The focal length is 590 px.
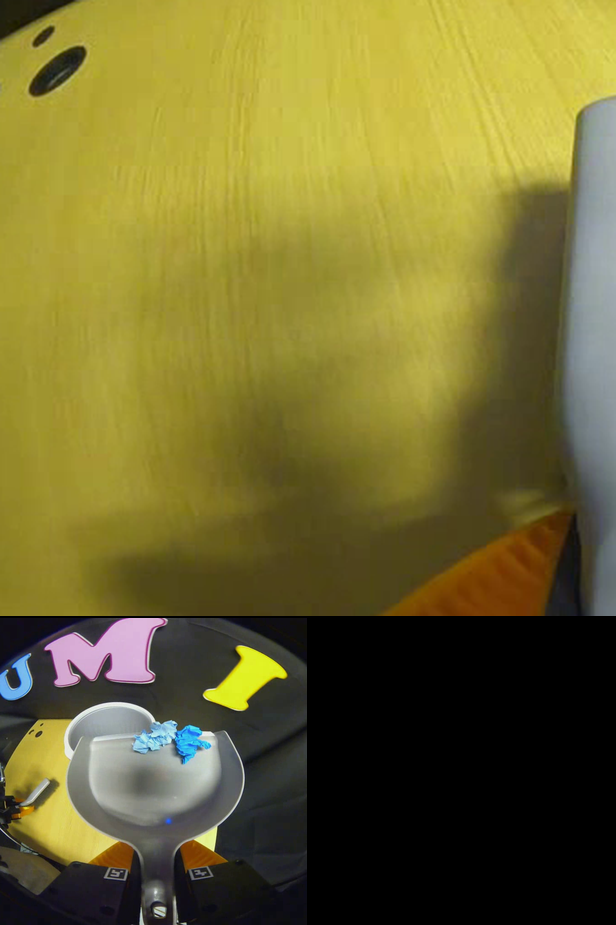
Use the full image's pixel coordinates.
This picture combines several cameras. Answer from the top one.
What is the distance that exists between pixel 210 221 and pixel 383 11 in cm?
16.9

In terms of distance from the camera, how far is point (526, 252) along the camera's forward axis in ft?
0.674

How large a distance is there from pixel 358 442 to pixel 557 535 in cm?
8.7

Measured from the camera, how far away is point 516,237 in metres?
0.209

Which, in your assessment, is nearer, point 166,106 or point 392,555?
point 392,555

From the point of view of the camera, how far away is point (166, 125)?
0.310 m

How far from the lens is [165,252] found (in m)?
0.266

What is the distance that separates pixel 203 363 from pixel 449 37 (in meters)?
0.216

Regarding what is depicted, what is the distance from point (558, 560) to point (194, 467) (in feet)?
0.477

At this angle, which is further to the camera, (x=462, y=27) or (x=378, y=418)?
(x=462, y=27)

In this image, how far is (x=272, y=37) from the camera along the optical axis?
318 millimetres

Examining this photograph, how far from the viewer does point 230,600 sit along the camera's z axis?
0.194m

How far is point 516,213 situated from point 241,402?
0.135 m

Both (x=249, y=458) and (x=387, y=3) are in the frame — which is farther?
(x=387, y=3)

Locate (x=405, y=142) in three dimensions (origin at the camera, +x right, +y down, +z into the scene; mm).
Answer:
(40, -82, 248)

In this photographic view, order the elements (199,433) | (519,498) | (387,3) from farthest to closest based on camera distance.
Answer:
(387,3) > (199,433) > (519,498)

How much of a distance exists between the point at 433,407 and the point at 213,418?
86 mm

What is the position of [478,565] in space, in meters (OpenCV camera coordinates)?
(0.030, 0.065, 0.115)

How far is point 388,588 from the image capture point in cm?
17.5

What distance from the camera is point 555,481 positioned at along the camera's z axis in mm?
169

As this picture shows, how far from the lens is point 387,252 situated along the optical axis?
22.6 centimetres

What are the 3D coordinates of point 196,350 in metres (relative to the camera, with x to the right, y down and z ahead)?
(-0.048, 0.019, 0.238)

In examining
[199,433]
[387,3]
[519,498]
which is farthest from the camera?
[387,3]
